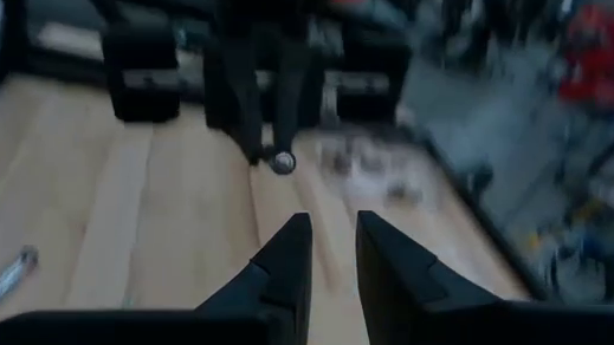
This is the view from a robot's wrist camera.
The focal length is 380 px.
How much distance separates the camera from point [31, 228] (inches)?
About 14.0 in from the camera.

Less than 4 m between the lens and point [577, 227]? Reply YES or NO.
YES

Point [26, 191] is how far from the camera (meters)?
It's 0.382 m away.

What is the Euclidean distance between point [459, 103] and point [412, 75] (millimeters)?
It comes to 540 mm.

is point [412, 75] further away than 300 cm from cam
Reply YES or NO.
YES

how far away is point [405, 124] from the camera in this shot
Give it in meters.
Maybe 0.823 m.

